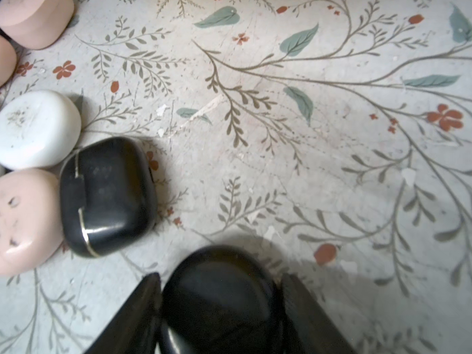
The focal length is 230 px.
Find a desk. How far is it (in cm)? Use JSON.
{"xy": [364, 155], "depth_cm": 11.9}
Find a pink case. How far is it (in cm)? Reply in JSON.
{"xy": [10, 221], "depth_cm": 10.8}
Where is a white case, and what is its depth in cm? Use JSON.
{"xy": [34, 128], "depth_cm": 12.7}
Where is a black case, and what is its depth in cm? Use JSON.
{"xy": [217, 313], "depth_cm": 7.8}
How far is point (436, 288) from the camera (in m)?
0.095
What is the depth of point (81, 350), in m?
0.103
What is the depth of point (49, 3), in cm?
16.8
